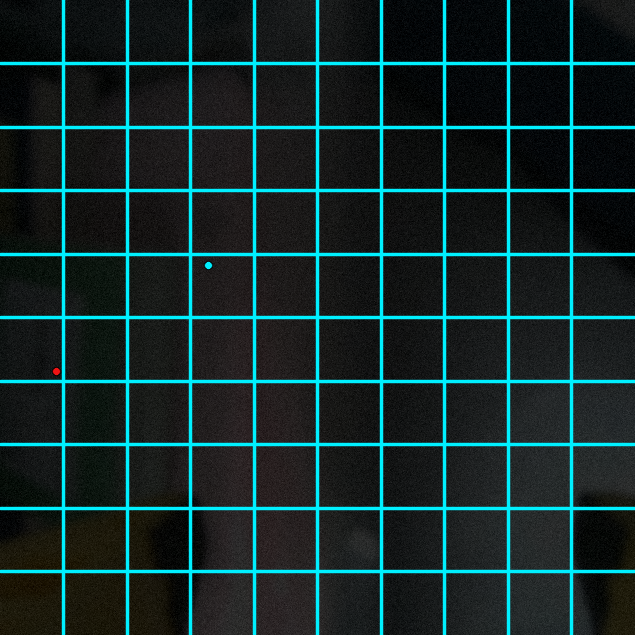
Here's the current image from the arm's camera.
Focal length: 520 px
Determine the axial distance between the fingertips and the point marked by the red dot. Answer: Roughly 7.5 cm
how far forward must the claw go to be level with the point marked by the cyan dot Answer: Roughly 9.2 cm
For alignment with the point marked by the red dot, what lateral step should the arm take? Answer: Left: 10.7 cm
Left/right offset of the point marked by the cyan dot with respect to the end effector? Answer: Left: 5.8 cm
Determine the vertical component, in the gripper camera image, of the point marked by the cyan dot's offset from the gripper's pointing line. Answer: Up: 1.6 cm
